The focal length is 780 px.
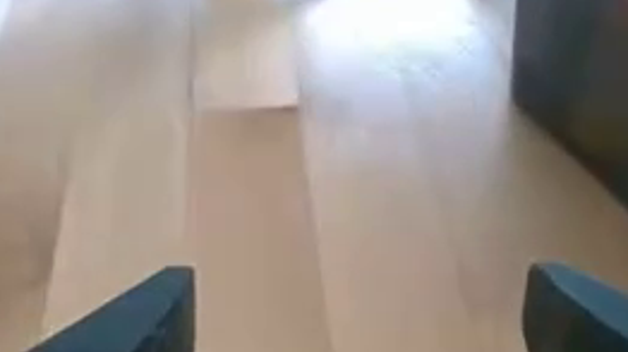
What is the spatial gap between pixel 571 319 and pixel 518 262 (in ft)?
0.582

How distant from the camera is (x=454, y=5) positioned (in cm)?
39.7

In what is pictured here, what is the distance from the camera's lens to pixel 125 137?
1.059ft

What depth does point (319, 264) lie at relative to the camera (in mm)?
273

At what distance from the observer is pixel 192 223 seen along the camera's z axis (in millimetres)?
286

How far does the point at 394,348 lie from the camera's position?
0.247 metres

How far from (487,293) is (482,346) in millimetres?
22

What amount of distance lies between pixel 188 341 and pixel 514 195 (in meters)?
0.215

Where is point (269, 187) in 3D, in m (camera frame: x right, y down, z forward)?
(-0.017, 0.005, 0.301)

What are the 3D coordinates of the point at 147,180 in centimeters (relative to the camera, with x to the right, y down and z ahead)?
(-6.6, 0.2, 30.4)

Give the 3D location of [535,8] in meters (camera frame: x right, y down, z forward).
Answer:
(0.084, -0.064, 0.298)

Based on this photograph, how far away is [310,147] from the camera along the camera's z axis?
31.9 centimetres

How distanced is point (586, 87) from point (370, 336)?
0.401 ft

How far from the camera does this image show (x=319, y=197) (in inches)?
11.70

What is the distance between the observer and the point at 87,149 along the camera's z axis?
0.318 m

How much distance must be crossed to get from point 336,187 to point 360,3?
0.136 metres

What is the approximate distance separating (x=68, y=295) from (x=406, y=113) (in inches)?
6.23

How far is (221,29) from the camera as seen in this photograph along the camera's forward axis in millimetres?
383
